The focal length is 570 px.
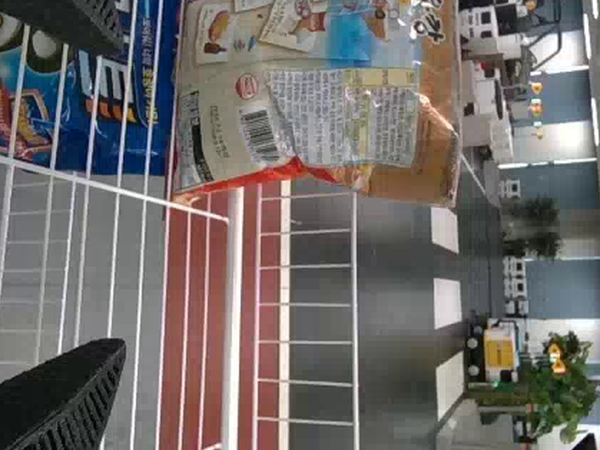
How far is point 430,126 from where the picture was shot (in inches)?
12.45

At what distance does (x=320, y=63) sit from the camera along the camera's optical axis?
0.319 metres

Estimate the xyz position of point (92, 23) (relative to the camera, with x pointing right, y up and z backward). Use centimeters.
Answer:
(-5.1, 5.0, -14.0)

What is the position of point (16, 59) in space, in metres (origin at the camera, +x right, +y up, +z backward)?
(-0.191, 0.112, -0.390)

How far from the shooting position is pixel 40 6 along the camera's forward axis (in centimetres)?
13.3

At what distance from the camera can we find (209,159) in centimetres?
34.9

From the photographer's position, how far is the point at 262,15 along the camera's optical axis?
1.091 feet

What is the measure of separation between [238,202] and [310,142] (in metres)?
0.142

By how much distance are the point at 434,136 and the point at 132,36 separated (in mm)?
228

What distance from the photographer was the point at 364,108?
1.046ft

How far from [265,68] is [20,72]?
17.8 cm

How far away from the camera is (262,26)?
0.330m

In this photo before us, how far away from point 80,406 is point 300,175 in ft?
0.788

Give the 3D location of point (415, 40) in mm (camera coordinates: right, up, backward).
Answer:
(66, 106, -313)

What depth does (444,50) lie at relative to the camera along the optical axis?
0.316 metres

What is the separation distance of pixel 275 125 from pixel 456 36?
0.392 feet

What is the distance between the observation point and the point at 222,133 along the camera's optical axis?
1.115 feet
